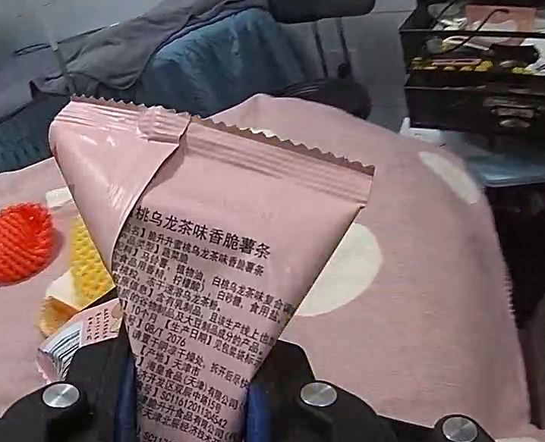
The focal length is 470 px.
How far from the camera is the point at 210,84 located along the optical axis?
104.1 cm

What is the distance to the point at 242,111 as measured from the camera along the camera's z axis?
0.474 meters

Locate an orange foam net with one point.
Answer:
[15, 241]

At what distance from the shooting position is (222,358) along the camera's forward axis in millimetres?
91

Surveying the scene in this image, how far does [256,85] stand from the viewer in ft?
3.830

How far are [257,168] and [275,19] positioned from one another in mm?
1280

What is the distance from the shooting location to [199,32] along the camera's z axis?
1021 mm

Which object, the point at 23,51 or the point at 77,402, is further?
the point at 23,51

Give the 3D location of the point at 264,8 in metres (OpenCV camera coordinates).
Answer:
(-0.006, -0.579, 1.192)

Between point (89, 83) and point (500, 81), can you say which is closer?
point (500, 81)

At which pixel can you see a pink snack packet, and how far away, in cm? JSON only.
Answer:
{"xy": [209, 249], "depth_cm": 8.9}

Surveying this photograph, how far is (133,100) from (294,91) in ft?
1.541

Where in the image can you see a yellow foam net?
(88, 264)

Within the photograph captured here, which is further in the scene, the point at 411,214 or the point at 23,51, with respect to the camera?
the point at 23,51

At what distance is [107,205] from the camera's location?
92 millimetres

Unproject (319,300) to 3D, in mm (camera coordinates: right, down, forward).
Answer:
(28, 46, 267)

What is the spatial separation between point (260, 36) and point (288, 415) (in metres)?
1.201

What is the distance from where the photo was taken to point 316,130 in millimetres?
413

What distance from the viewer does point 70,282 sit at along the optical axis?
0.350 meters

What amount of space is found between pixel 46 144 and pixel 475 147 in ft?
3.504
